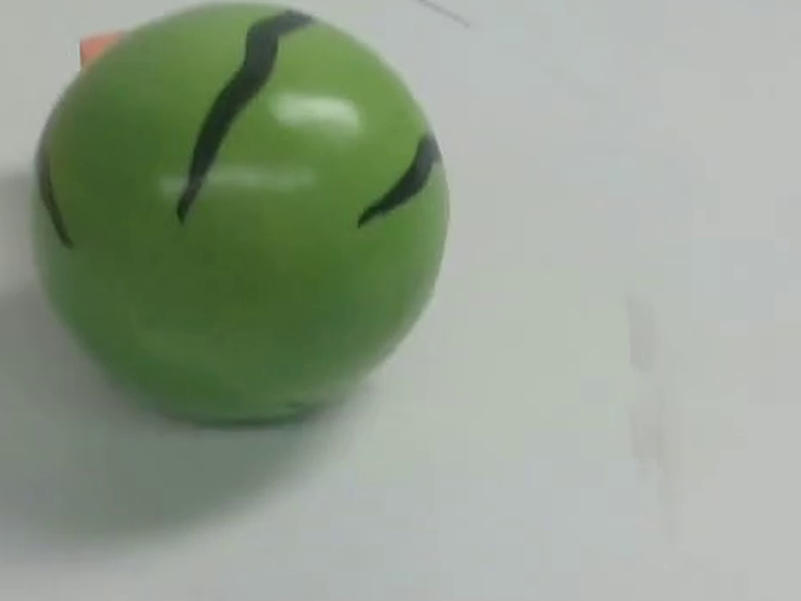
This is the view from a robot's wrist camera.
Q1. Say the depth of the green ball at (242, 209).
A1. 0.255 m from the camera.

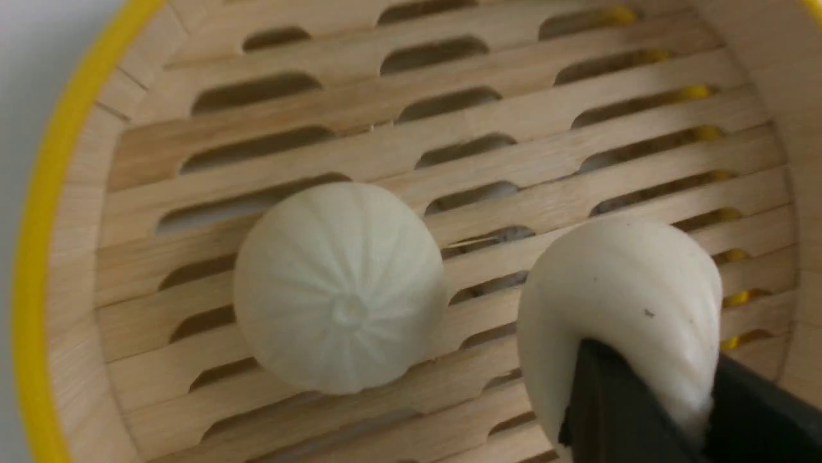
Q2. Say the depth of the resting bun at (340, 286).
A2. 0.125 m from the camera.

